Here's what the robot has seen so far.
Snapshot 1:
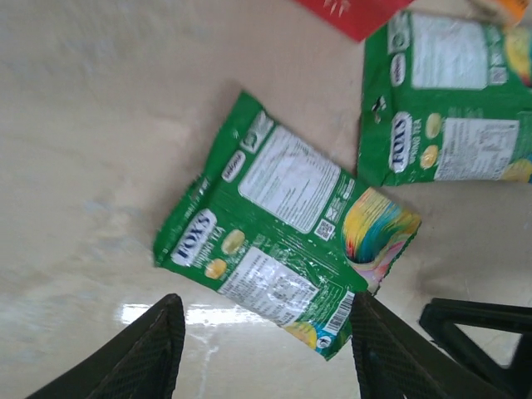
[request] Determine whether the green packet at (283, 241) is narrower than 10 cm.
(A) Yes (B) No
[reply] (B)
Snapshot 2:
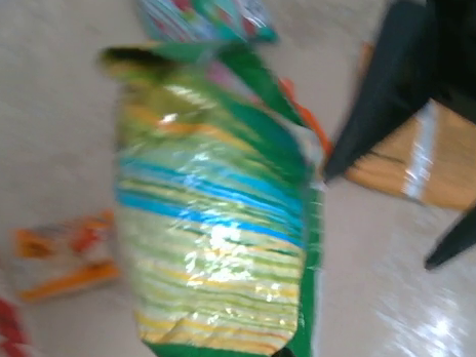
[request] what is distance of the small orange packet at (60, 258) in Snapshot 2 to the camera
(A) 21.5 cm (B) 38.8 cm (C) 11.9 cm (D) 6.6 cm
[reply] (B)
